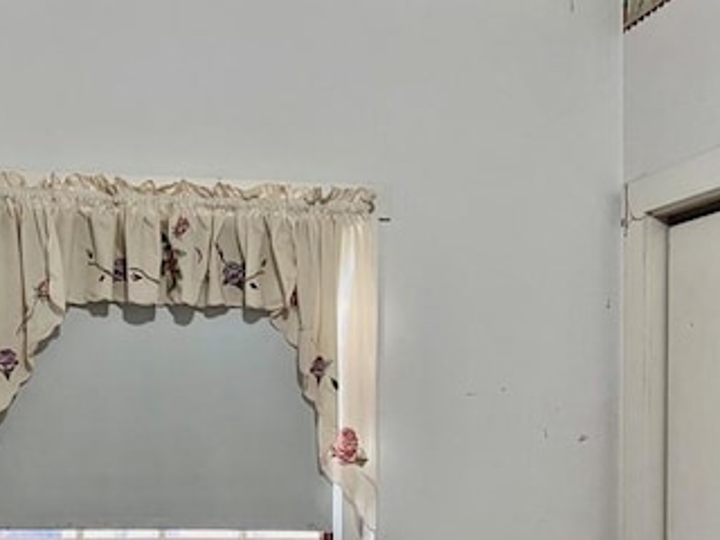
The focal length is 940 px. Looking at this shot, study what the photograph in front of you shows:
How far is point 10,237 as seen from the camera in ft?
6.95

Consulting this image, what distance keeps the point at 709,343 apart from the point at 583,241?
42cm

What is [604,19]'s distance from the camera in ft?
8.56

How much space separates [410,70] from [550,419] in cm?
94

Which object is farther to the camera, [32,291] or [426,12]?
[426,12]

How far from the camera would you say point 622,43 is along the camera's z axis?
2.61 m

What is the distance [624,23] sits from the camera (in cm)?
261

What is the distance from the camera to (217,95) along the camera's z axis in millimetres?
2320

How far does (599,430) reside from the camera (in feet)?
8.07

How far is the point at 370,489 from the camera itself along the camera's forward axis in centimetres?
224

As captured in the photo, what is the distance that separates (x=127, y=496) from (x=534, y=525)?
1015 mm

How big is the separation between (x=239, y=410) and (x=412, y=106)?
0.87 metres

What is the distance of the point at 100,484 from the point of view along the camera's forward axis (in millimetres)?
2091

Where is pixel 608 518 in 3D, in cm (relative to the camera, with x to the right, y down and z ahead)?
(62, 63, 243)

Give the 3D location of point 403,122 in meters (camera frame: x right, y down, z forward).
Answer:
(0.10, -0.36, 2.44)

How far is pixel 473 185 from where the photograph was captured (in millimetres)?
2463

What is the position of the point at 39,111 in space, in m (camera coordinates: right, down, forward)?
(-0.76, -0.38, 2.20)

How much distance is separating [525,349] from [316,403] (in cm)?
56

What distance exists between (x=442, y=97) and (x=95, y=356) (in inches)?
42.4
